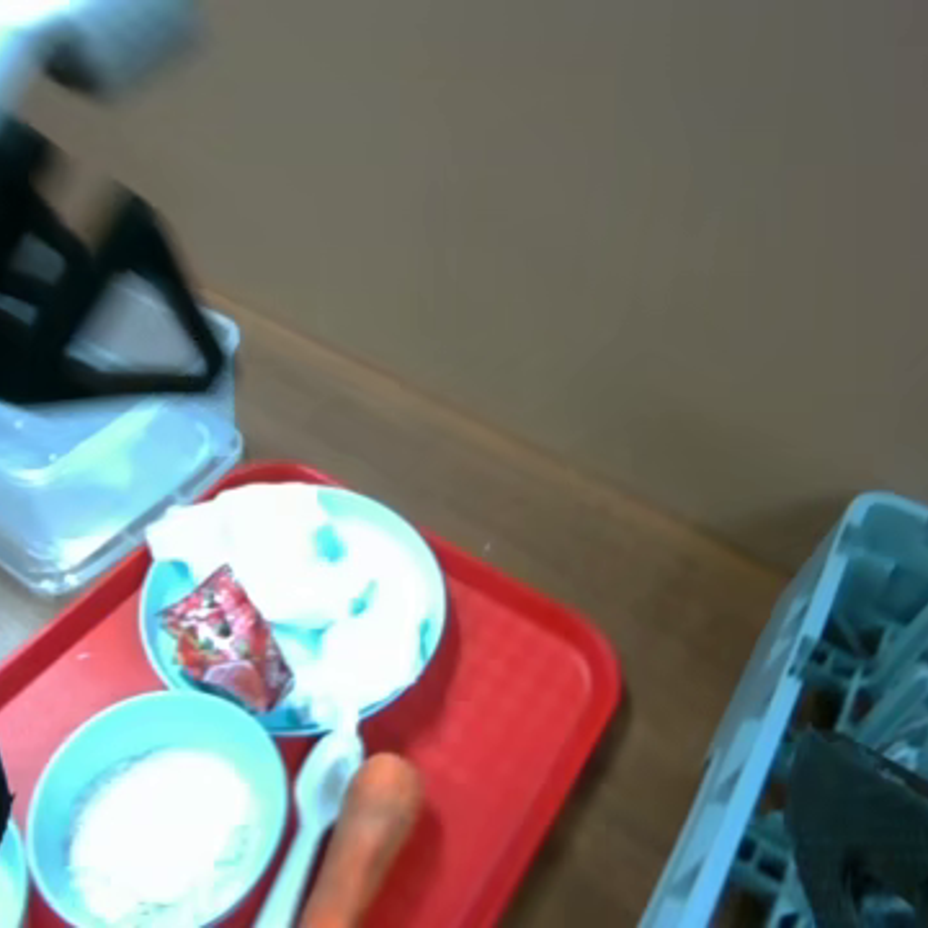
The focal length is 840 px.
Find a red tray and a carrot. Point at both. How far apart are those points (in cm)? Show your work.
Red tray: pixel (498, 720), depth ≈ 48.2 cm
Carrot: pixel (385, 790), depth ≈ 41.1 cm
Offset in the image plane ≈ 6.6 cm
Depth offset = 48.2 - 41.1 = 7.1 cm
Straight-line distance = √(offset in the image plane² + depth offset²) = √(6.6² + 7.1²) = 9.7 cm
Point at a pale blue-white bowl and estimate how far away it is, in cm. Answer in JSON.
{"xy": [351, 506], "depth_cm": 56.4}
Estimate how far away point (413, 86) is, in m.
0.524
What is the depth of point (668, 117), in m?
0.441
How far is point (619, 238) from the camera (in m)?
0.501
